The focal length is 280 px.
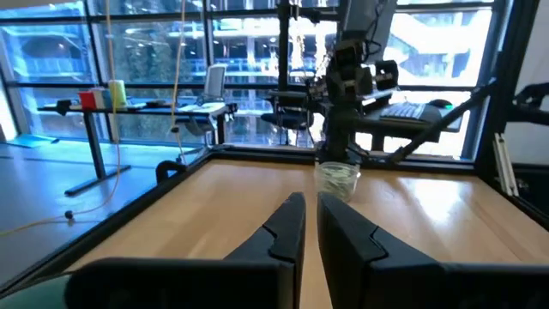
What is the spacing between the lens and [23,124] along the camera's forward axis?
13.490 feet

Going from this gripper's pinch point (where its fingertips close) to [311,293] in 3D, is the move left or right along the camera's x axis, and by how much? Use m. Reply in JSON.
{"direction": "right", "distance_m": 0.033}

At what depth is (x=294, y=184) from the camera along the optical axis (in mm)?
674

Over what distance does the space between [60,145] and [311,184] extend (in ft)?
15.955

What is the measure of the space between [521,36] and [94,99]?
268.4 cm

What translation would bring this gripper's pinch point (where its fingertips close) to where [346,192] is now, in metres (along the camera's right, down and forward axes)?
(0.135, 0.055, 0.464)

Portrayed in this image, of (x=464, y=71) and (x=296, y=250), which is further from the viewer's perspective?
(x=464, y=71)

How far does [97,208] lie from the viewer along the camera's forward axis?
2.382m

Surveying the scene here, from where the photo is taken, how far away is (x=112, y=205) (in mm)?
2420

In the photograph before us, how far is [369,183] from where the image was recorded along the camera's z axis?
67.8 cm

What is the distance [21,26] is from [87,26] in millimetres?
980

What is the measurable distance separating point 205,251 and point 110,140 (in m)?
4.069

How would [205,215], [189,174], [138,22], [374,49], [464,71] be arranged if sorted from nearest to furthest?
[205,215] → [374,49] → [189,174] → [464,71] → [138,22]

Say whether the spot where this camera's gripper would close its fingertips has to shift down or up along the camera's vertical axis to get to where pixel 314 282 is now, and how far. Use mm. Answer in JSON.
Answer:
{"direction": "down", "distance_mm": 146}

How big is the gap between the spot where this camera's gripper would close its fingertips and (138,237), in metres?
0.440

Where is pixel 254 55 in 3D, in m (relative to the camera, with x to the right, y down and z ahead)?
(-0.260, -1.173, 3.199)

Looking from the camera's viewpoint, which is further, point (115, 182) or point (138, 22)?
point (138, 22)

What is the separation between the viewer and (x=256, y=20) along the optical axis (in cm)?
308.2

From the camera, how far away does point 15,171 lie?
125.28 inches

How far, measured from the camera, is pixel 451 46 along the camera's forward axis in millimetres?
2780

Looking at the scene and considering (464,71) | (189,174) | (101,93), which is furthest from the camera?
(464,71)

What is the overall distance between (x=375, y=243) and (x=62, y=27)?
4.773 m

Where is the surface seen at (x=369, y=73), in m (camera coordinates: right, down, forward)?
(0.191, -0.173, 0.572)

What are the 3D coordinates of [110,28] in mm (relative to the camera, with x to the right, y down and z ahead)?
(-2012, -1547, 3313)

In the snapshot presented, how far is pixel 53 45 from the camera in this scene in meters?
3.639

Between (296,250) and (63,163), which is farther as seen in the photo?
(63,163)

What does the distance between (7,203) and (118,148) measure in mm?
1475
